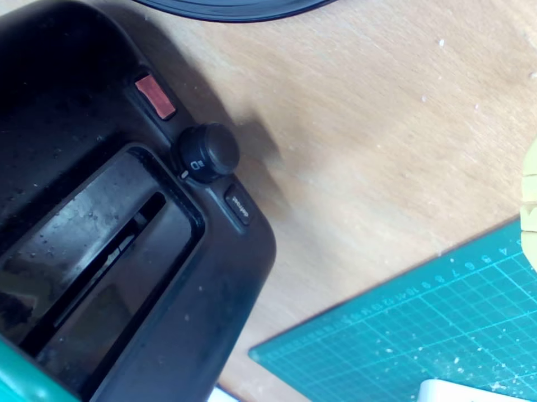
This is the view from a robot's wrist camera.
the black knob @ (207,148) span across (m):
0.038
